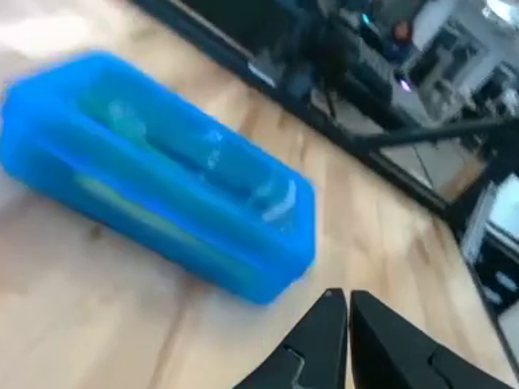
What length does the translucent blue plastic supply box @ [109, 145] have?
Approx. 18.7 cm.

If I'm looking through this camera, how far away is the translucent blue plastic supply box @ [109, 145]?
Approx. 22.6 cm.

